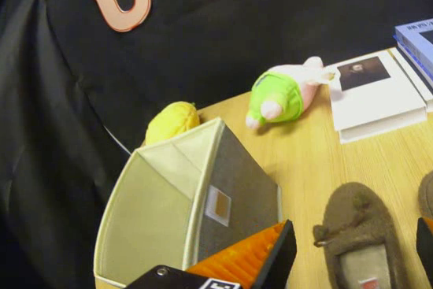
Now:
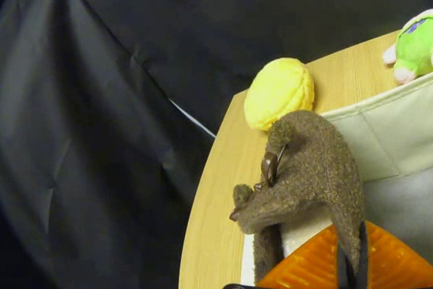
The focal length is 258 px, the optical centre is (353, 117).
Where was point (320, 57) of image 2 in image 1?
[219, 100]
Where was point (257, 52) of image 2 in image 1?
[176, 89]
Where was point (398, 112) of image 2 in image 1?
[193, 148]
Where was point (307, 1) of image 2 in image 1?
[209, 51]
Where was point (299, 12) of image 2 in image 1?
[202, 59]
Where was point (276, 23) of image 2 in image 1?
[185, 68]
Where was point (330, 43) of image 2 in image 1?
[226, 89]
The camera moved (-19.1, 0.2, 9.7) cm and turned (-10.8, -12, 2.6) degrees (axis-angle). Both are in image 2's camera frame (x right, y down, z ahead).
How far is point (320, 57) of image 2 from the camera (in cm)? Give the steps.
Same point in image 1: (219, 100)
Lens distortion: too large to triangulate
Depth by eye ≈ 75.2 cm
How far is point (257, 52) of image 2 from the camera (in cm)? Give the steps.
Same point in image 1: (176, 89)
Lens distortion: too large to triangulate
Depth by eye ≈ 73.2 cm
